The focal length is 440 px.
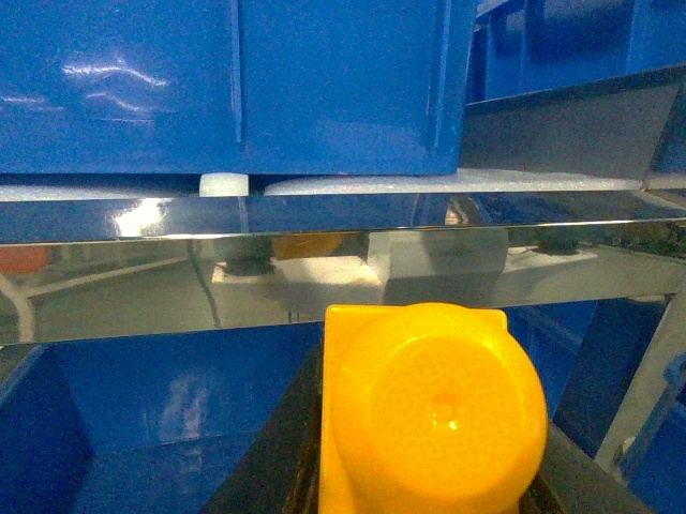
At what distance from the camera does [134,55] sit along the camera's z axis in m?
0.19

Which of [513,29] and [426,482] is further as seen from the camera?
[513,29]

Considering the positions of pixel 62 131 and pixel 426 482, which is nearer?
pixel 426 482

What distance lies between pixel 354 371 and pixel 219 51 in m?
0.18

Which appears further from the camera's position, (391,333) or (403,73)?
(403,73)

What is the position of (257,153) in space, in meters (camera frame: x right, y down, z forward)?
(-0.046, -0.055, 0.212)

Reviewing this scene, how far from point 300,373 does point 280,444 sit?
16mm

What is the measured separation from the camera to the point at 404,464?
0.197 feet

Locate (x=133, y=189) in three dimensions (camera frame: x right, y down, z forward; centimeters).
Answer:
(-10.6, -3.8, 21.1)

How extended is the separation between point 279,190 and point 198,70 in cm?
6.4

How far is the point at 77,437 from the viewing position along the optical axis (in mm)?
541

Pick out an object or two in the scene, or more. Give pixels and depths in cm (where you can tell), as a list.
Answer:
- blue crate (236,86): 19.8 cm
- reflective steel rail (323,268)

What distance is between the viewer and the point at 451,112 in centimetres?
22.7

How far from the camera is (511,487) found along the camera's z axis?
0.06 metres

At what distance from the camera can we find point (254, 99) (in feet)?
0.67

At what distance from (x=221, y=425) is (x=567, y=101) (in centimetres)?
56.1

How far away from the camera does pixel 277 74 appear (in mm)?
202

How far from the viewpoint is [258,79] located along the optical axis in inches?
7.91
